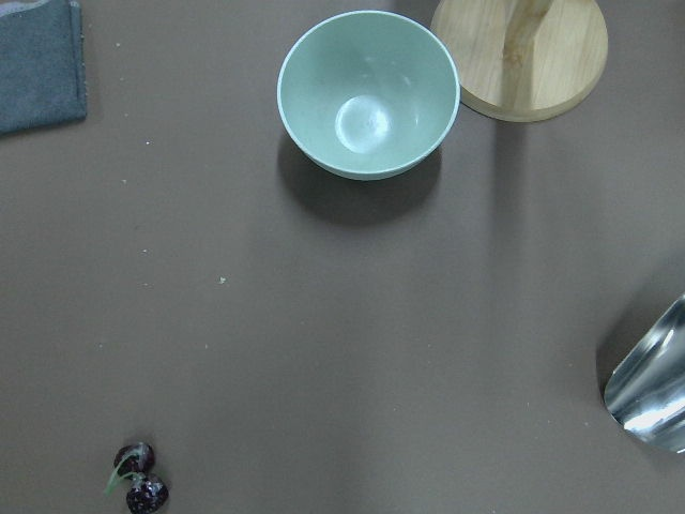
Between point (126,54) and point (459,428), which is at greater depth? Point (126,54)
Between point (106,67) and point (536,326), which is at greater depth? Point (106,67)
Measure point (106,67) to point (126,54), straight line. 22 millimetres
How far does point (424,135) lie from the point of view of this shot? 386 millimetres
